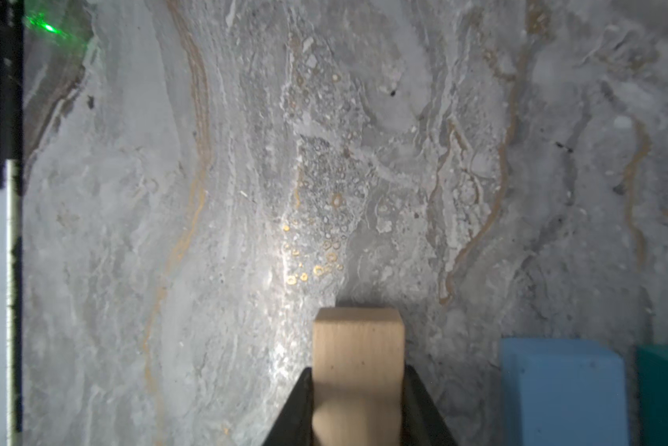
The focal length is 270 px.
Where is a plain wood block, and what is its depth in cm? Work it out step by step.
Pixel: (360, 338)
Edge pixels: (314, 390), (402, 391)
Size in the image = √((402 - 314)² + (391 - 390)²) = 88 px
Real size ≈ 2.6 cm
Distance = focal length · real size / size in the image = 270 · 2.6 / 88 = 8.0 cm
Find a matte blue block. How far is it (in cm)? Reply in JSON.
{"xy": [565, 397], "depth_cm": 7.7}
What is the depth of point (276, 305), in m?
0.10
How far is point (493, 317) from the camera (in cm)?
9.3
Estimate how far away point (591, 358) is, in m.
0.08
